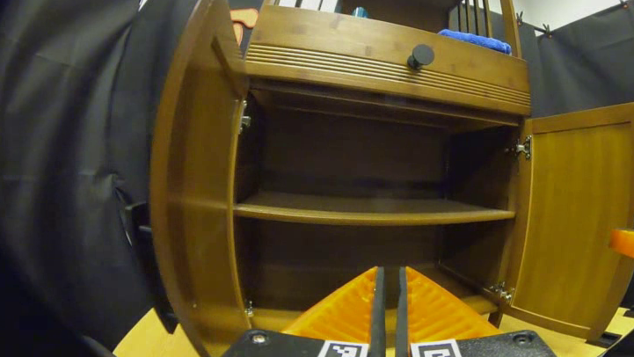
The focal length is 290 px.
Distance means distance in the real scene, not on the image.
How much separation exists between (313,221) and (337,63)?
0.280 meters

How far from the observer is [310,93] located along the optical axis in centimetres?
41.6

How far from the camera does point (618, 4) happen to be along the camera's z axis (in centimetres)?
46.4

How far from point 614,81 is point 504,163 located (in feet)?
3.076

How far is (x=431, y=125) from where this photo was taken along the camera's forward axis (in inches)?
27.94

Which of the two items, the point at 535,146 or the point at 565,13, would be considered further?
the point at 565,13

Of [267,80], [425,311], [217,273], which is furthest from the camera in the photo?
[267,80]

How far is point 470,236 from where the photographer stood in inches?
25.08

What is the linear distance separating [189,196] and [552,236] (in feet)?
1.744

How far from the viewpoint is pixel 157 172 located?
14.7 cm

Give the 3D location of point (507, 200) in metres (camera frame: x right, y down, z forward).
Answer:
(0.388, 0.068, 0.488)

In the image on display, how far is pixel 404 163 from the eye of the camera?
76.8 cm

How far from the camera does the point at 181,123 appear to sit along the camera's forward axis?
0.165m

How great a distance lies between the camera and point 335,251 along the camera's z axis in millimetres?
794

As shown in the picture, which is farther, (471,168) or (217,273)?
(471,168)

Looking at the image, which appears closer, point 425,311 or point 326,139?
point 425,311

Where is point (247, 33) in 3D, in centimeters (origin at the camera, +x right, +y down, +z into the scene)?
(-28.3, -55.2, 86.2)

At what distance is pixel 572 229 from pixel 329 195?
0.602 meters

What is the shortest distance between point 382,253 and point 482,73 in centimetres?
62.7

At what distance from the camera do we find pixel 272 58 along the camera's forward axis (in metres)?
0.385

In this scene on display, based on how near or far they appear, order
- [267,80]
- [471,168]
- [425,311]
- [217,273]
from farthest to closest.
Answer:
[471,168] > [267,80] > [217,273] > [425,311]

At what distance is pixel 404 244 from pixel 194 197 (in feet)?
2.355

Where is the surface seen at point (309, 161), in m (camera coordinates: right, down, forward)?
(-0.022, -0.051, 0.762)
